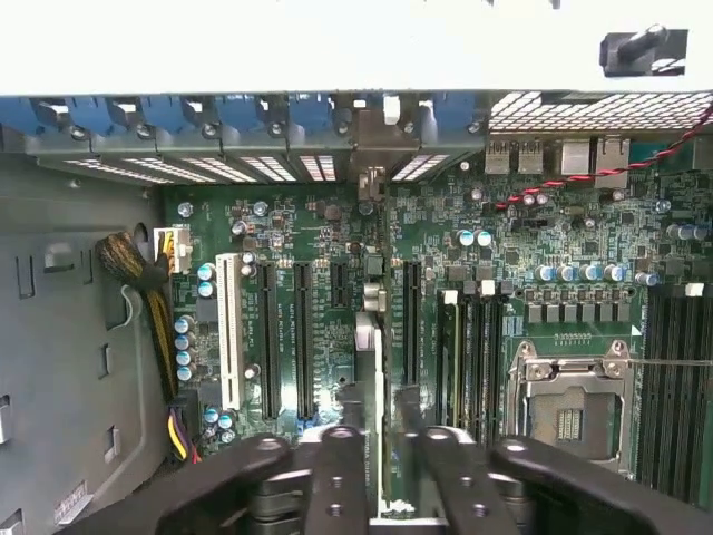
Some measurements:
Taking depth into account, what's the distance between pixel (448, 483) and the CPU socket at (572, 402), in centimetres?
Roughly 20.4 cm in a straight line.
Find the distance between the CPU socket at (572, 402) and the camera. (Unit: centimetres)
Estimated at 25.7 cm.
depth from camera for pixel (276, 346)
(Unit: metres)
I'd estimate 0.251 m.
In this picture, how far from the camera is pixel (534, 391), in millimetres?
That's 254 mm.
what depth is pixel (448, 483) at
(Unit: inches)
Pixel (448, 483) sits about 3.5 in away.
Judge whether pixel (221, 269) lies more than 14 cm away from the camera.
Yes.
